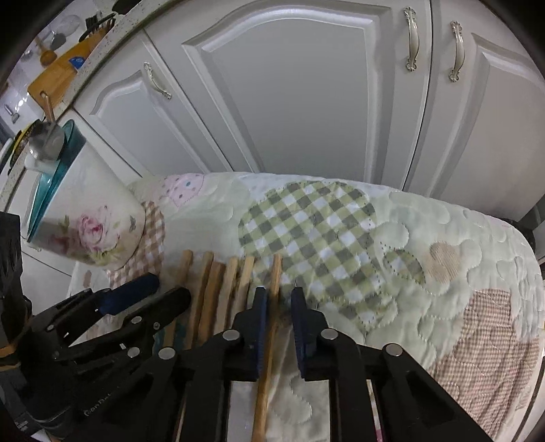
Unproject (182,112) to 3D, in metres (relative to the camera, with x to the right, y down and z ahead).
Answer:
(-0.207, -0.289, 0.373)

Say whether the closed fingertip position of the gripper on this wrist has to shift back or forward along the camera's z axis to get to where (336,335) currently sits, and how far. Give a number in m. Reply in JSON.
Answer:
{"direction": "back", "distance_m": 0.052}

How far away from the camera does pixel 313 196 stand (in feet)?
0.486

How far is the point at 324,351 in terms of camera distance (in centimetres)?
7.3

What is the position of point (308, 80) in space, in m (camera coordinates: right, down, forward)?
(0.054, -0.258, 0.260)

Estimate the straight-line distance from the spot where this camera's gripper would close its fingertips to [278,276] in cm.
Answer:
1.4

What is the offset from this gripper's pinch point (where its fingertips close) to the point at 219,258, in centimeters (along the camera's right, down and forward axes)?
(-4.2, -2.4, 2.2)

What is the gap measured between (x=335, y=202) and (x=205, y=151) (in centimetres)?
47.2

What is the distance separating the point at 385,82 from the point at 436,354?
34.5 cm

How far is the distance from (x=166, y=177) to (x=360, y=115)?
0.321 meters

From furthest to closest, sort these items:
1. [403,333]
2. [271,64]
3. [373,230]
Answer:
[271,64], [373,230], [403,333]

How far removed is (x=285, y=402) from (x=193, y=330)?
7.8 cm

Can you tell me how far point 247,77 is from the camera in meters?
0.275

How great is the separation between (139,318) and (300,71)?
0.365 meters

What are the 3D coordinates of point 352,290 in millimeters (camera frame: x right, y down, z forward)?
(46, 29, 116)

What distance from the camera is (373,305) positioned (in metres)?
0.109

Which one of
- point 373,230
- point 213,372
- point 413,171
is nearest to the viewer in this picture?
point 213,372

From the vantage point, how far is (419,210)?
0.121m

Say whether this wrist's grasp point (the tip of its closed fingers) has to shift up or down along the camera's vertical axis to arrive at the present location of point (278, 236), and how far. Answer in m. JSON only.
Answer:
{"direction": "up", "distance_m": 0.039}

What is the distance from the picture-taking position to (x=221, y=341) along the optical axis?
0.076 metres

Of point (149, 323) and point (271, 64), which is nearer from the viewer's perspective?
point (149, 323)

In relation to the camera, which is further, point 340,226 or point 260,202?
point 260,202

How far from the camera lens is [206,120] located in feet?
1.282

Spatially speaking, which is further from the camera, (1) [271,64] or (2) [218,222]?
(1) [271,64]

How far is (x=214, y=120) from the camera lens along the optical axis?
38.9 centimetres

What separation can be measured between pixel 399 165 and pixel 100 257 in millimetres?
516

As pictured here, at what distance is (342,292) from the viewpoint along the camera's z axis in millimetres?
118
